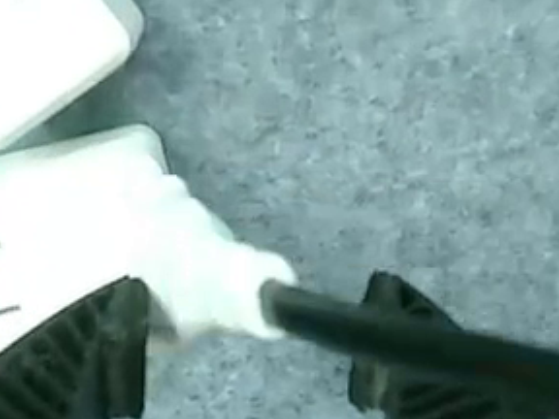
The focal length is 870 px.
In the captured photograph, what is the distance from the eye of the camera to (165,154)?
15.2 cm

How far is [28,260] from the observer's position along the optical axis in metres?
0.135

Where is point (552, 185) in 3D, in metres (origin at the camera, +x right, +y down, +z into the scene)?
(0.048, -0.004, 0.159)

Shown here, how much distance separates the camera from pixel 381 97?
0.150 meters

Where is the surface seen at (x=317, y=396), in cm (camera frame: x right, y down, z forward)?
(0.7, 3.6, 17.6)

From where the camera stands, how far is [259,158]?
0.504 feet

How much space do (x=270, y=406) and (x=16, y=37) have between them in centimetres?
9.1

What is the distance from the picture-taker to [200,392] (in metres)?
0.174

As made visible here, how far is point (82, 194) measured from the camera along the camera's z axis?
131 mm

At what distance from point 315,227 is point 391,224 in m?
0.014

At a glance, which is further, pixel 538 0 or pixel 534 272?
pixel 534 272

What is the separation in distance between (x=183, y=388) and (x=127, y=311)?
64 mm

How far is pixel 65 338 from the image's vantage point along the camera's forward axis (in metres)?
0.109

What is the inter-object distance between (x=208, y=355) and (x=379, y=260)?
0.124 ft

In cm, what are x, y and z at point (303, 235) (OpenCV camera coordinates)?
(0.4, 0.5, 16.0)

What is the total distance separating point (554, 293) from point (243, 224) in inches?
2.33

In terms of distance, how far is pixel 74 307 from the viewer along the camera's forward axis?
0.113m

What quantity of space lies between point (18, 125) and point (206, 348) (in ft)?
0.205

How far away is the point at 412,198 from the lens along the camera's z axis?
0.158 m
